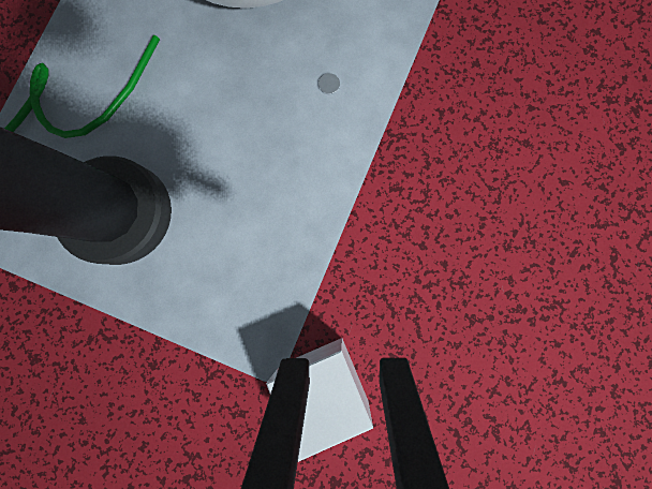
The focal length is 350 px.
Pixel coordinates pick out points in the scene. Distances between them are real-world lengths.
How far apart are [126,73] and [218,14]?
0.326 ft

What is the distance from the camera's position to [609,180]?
293mm

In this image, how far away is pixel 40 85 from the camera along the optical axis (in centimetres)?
32.8

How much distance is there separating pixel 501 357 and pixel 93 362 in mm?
340

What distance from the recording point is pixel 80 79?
0.332m

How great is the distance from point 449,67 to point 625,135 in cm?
16.8

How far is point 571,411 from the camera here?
275 millimetres

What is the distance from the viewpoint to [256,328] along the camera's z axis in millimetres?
298

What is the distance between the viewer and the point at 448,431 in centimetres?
27.9

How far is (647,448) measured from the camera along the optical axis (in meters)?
0.268

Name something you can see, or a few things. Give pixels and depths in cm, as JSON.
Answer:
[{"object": "cube", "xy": [331, 400], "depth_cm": 23.5}, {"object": "coin", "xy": [328, 84], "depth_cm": 31.5}]

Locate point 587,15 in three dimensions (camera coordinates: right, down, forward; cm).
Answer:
(24.3, -21.1, 31.0)

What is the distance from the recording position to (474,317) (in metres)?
0.288

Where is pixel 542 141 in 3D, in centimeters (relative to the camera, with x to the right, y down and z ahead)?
(19.4, -9.2, 30.0)
